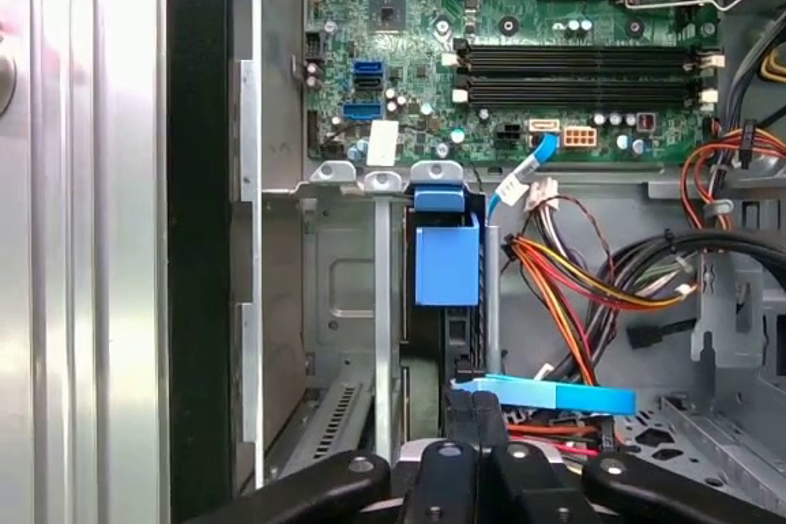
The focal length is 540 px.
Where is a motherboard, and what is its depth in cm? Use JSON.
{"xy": [470, 21], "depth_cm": 31.5}
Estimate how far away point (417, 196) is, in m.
0.171
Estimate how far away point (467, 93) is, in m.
0.310
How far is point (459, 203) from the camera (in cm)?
17.3
